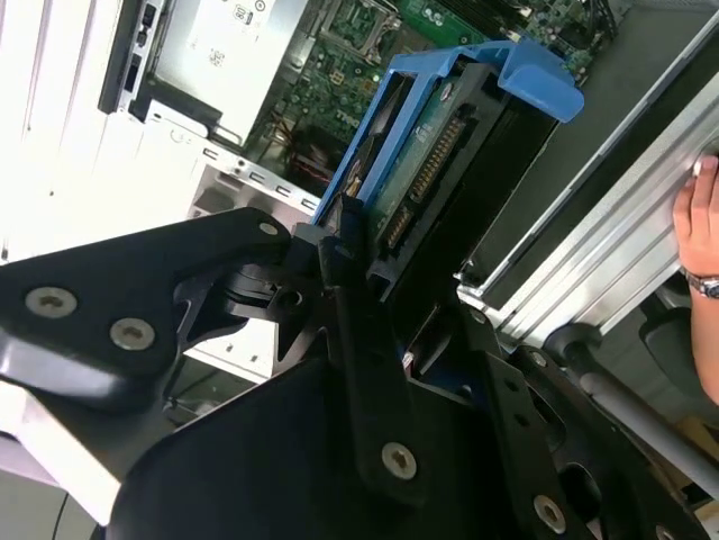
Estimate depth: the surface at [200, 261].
about 0.090m
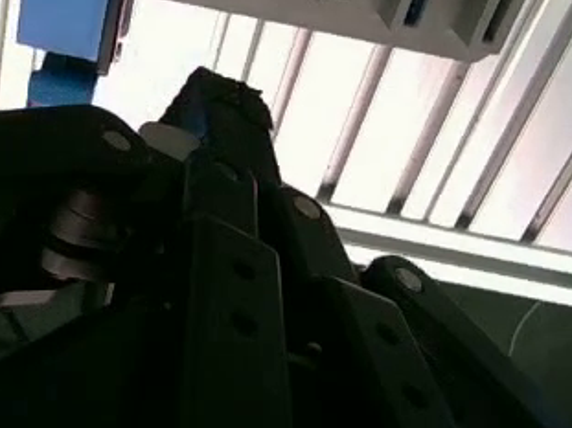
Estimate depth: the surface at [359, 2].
about 0.328m
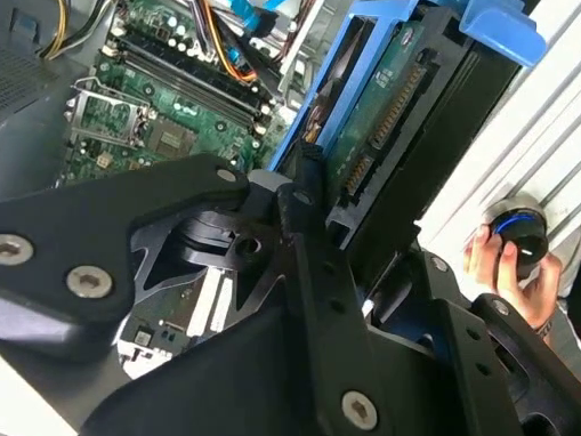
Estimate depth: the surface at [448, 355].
about 0.086m
